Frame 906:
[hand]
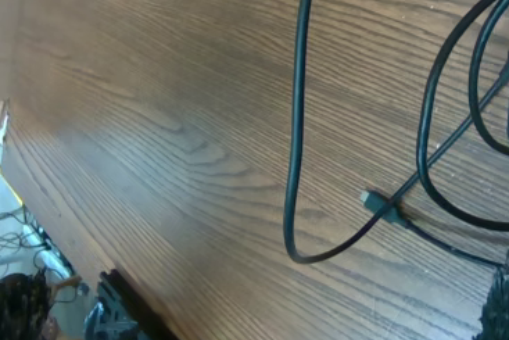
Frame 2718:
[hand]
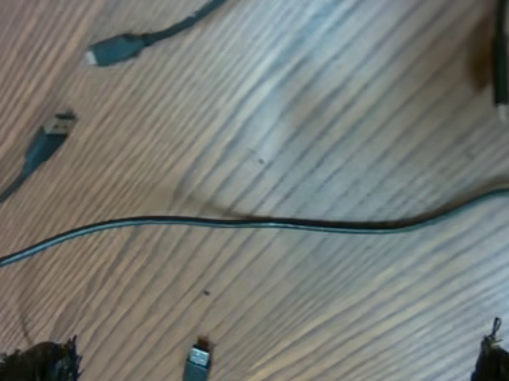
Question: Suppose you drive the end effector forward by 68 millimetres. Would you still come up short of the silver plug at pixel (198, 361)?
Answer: Yes.

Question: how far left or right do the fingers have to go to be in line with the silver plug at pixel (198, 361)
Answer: 54 millimetres left.

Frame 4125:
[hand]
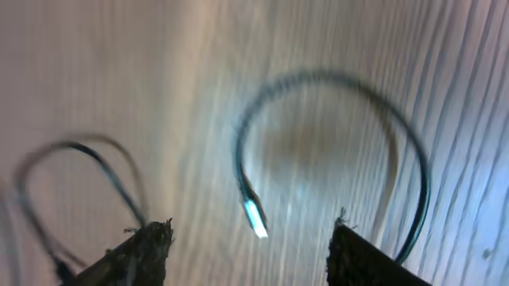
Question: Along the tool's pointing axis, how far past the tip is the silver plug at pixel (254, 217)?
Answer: About 76 millimetres.

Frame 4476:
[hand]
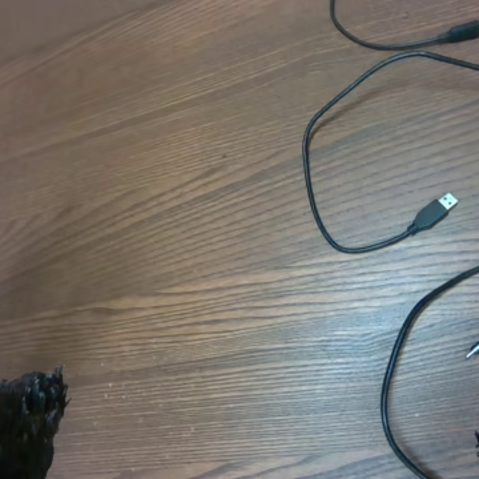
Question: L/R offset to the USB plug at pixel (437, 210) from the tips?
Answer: 136 millimetres right.

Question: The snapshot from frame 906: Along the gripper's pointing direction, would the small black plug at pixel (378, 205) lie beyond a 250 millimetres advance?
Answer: No.

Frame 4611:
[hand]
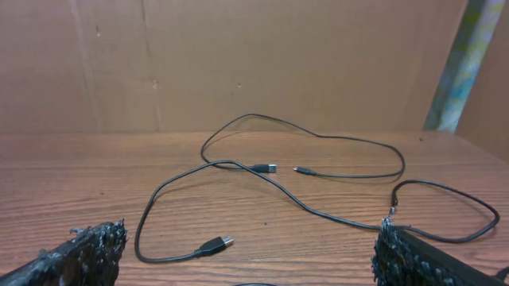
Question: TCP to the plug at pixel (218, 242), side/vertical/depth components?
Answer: 41 millimetres left, 169 millimetres down and 160 millimetres forward.

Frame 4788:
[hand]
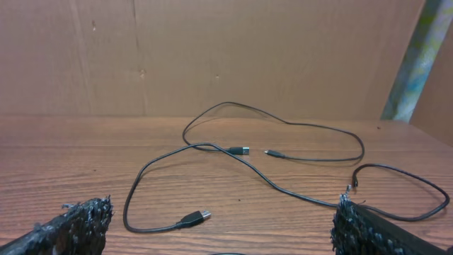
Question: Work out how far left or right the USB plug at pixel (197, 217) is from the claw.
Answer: 38 millimetres left.

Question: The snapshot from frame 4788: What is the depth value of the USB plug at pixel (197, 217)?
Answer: About 310 millimetres.

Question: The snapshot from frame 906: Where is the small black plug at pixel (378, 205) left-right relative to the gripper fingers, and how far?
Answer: 74 millimetres right.

